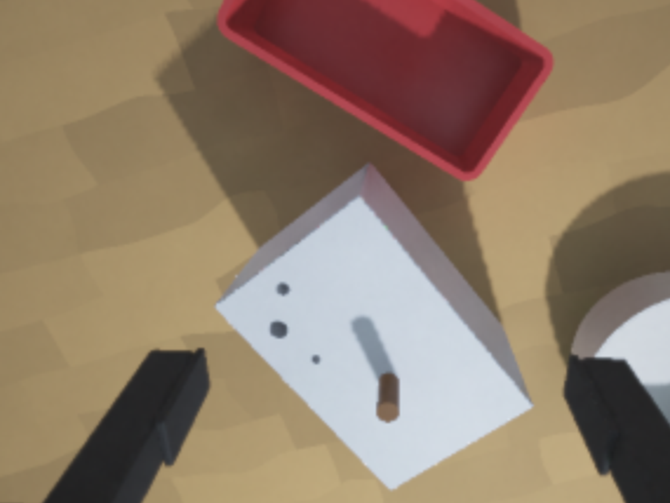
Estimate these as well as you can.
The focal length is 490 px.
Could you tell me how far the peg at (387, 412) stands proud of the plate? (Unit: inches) 0.7
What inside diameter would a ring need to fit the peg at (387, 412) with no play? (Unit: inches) 0.3
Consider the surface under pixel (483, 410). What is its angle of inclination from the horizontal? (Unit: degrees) 0
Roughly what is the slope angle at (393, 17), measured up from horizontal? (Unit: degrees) 0
